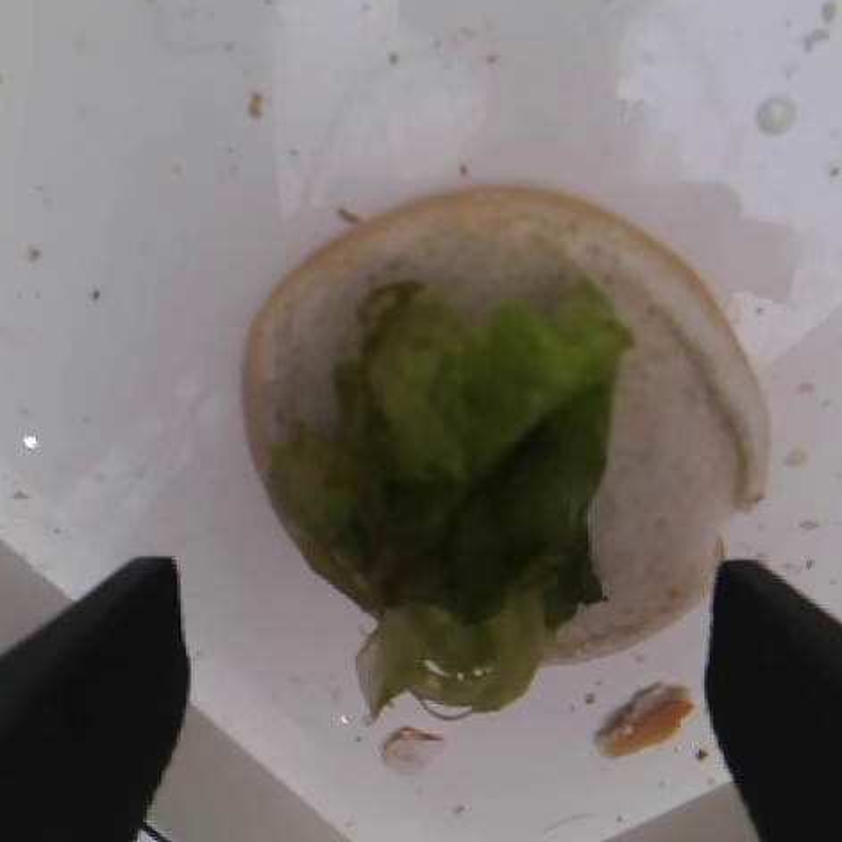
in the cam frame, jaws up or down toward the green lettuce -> up
